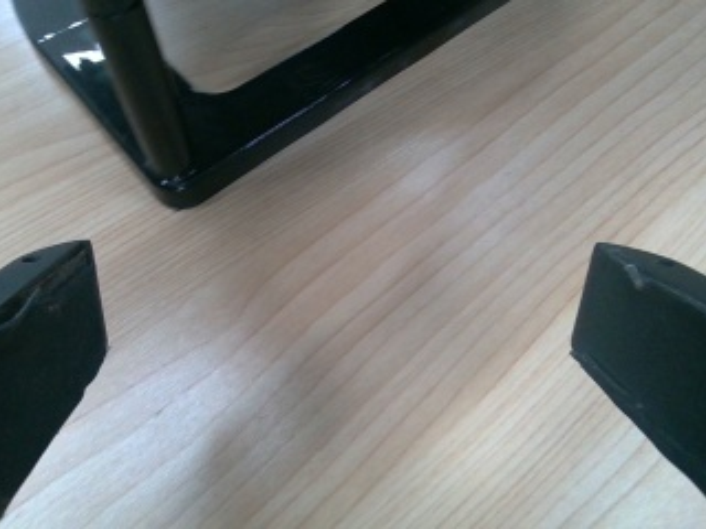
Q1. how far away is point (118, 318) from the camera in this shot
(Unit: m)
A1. around 0.154m

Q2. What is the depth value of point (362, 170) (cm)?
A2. around 19.0cm

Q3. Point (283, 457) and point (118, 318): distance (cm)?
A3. around 7.2cm

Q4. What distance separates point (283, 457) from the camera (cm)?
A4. around 14.0cm

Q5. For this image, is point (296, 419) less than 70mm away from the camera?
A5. nope

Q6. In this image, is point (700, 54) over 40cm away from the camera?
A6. nope

